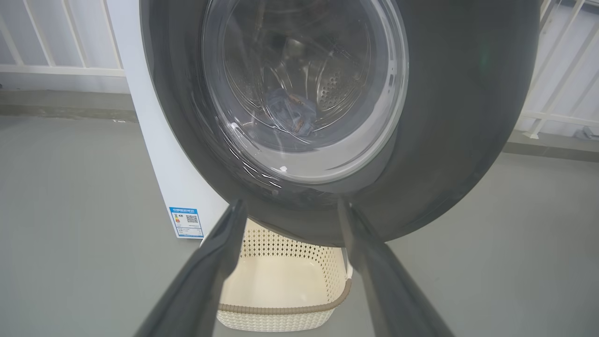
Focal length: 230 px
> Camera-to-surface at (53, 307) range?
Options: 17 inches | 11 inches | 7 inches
17 inches
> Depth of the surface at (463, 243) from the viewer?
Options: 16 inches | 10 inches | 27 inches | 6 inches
27 inches
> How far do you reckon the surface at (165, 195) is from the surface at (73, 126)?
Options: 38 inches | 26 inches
38 inches
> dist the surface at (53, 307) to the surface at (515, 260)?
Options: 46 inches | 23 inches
46 inches
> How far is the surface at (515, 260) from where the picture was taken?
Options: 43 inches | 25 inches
25 inches
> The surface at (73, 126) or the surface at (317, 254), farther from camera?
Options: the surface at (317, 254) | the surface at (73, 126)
the surface at (73, 126)
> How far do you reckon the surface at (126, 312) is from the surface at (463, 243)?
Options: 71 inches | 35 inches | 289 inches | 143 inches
35 inches
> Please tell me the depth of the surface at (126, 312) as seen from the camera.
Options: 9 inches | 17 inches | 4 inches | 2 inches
17 inches
